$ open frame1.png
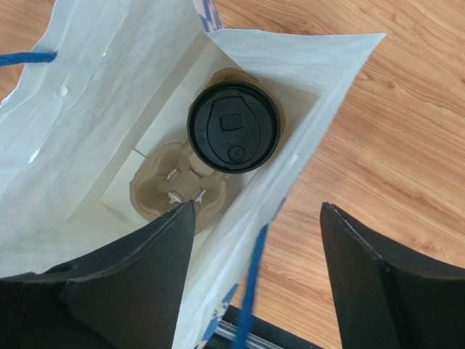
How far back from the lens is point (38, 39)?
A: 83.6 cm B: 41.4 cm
B
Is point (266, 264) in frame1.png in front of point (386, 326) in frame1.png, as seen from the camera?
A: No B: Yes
A
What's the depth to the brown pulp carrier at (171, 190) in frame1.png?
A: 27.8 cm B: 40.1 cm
B
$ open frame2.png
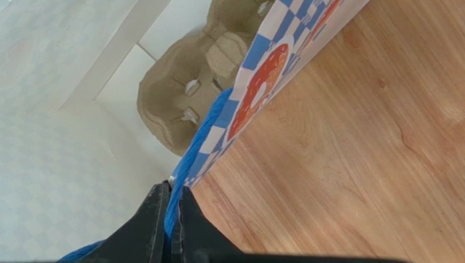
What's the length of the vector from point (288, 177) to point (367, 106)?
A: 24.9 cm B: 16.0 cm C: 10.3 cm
C
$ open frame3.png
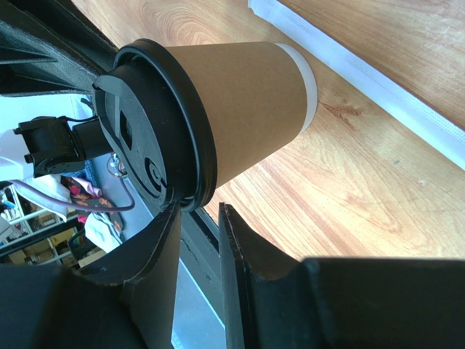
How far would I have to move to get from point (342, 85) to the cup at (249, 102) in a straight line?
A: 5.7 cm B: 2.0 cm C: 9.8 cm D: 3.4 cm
A
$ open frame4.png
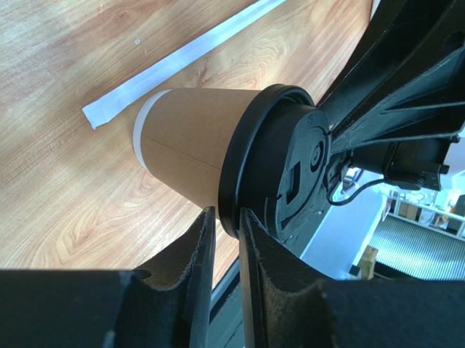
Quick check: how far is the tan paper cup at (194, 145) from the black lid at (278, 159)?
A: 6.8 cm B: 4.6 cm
B
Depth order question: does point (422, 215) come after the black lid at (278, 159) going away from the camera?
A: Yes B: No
A
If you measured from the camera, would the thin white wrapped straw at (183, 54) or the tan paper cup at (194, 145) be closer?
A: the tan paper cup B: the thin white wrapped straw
A
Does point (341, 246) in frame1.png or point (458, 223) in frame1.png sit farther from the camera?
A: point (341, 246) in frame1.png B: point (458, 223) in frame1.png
B
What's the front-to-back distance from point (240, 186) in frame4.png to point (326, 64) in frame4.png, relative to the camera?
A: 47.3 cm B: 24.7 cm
B
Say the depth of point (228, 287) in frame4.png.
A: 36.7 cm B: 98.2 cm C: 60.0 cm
A
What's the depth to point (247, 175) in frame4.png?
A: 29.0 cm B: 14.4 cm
B
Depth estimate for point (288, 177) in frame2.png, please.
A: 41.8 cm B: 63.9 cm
A
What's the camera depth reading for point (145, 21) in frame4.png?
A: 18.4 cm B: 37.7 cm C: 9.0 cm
A
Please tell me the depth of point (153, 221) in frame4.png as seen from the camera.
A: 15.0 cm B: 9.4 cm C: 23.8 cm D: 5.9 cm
C
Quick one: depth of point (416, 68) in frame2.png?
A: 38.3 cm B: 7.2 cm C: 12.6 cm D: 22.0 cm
A
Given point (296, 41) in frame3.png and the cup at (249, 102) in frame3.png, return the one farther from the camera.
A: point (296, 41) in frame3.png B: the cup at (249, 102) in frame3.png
A
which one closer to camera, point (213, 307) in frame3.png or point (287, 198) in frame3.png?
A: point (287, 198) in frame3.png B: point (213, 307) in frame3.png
A
